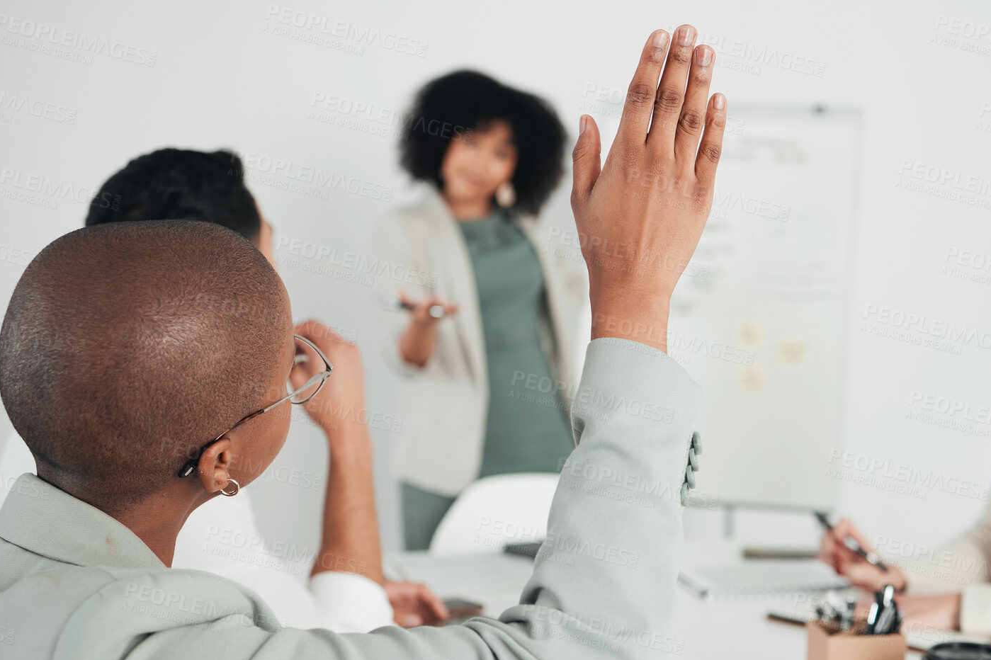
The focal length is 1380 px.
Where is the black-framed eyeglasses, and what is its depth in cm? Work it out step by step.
Location: (291, 396)
Edge pixels: (178, 474), (327, 357)
Apparent size = √((327 − 178)² + (474 − 357)²) = 189 px
Physical size ≈ 13.6 cm
Distance = focal length × physical size ÷ apparent size = 1380 × 13.6 ÷ 189 = 99.3 cm
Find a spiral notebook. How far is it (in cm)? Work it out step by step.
Location: (759, 578)
Edge pixels: (678, 581), (846, 580)
Apparent size = √((846 − 678)² + (581 − 580)²) = 168 px
Physical size ≈ 21.7 cm
Distance = focal length × physical size ÷ apparent size = 1380 × 21.7 ÷ 168 = 178.2 cm
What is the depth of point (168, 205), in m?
1.346
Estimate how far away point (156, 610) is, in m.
0.825
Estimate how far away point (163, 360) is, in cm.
86.5
